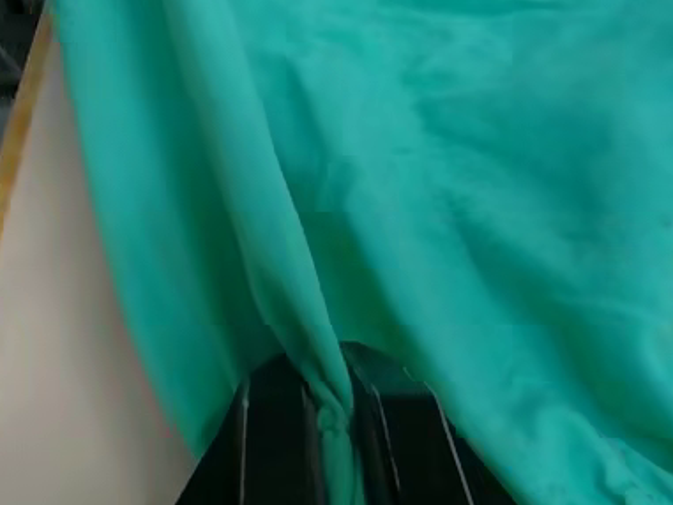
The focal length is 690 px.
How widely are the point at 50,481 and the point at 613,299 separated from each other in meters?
0.087

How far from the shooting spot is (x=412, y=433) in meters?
0.071

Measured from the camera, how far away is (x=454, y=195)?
0.120m

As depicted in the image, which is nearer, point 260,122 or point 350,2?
point 260,122

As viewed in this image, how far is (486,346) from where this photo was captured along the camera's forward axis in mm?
105

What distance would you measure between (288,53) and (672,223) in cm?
7.3

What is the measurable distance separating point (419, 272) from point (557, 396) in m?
0.027

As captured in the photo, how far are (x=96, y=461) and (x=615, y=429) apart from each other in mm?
75

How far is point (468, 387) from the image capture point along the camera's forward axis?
0.325 ft

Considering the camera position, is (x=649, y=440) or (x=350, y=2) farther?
(x=350, y=2)

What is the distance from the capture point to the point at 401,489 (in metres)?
0.065

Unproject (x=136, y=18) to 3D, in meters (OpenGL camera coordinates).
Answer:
(-0.032, 0.038, -0.111)

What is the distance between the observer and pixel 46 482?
0.092 m

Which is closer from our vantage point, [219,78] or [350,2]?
[219,78]

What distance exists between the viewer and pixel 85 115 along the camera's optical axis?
0.346 feet

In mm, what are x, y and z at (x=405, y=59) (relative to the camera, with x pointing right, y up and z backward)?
(14, 38, -142)

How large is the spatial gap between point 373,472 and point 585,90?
0.319 feet

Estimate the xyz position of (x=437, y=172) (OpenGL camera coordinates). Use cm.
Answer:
(1.7, 1.4, -12.3)

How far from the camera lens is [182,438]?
0.095 m

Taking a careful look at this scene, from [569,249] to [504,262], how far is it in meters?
0.011

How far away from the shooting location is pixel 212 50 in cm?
10.5
